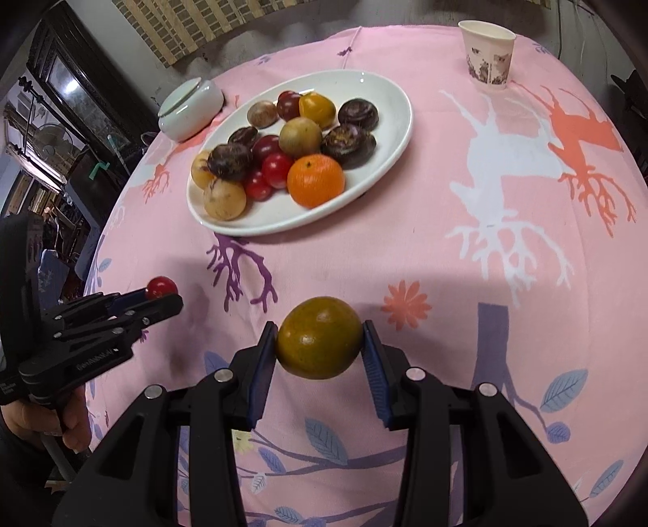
Q: How wide is the yellow-green fruit at (320, 337) from the gripper's point of view?
1: 1.5 inches 2: 0.8 inches
A: 1
Q: Depth reading at the red fruit at (161, 287)?
1: 6.8 inches 2: 10.1 inches 3: 15.0 inches 4: 4.6 inches
A: 1
Q: The yellow-green fruit at (320, 337) or the white lidded ceramic jar, which one's closer?
1: the yellow-green fruit 2: the white lidded ceramic jar
A: 1
Q: what's the real distance the yellow-green fruit at (320, 337) to the white lidded ceramic jar at (190, 109)
1: 35.7 inches 2: 17.4 inches 3: 12.1 inches 4: 24.9 inches
A: 2
